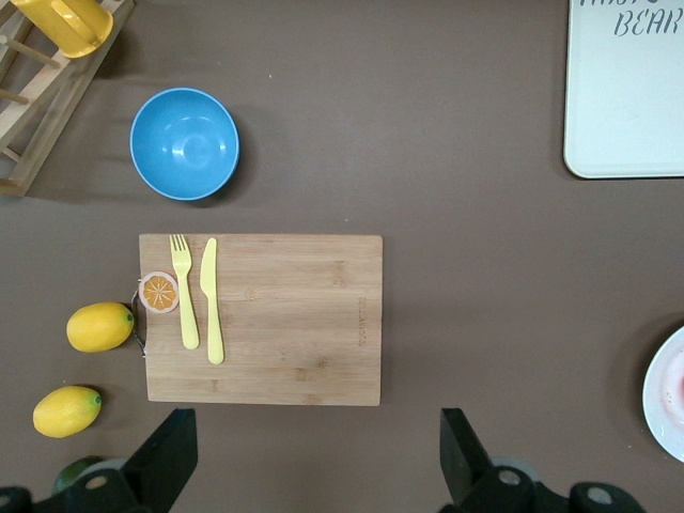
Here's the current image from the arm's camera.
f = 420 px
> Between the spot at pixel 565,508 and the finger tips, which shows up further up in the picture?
The finger tips are further up in the picture.
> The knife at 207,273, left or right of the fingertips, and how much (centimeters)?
My estimate is 17.6 centimeters to the left.
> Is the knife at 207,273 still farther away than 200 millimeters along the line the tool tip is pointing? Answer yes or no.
Yes
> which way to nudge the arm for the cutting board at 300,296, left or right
I'm going with left.
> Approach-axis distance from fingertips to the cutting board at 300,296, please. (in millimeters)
399 millimeters.
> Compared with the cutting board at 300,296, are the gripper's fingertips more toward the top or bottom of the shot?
The gripper's fingertips are nearer the bottom of the shot than the cutting board at 300,296.
